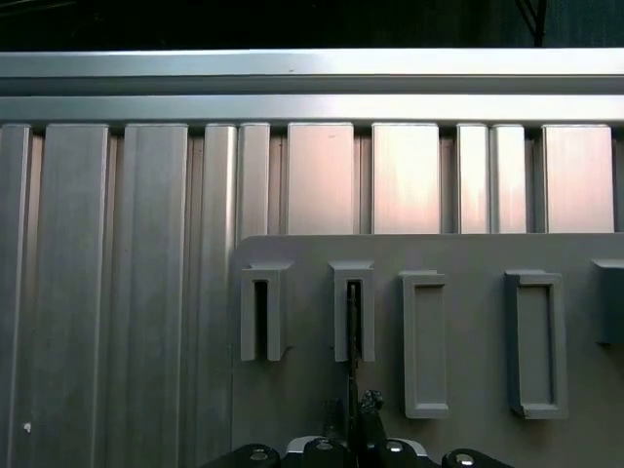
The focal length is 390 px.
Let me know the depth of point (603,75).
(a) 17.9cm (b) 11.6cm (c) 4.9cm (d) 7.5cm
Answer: a
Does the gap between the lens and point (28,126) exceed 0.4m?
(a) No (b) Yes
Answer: a
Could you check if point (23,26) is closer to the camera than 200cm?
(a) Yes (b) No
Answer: a
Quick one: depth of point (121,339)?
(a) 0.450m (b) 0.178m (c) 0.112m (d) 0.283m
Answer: b
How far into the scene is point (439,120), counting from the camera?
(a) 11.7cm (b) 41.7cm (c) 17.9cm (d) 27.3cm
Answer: c
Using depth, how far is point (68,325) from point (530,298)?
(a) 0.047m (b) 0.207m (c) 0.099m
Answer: b
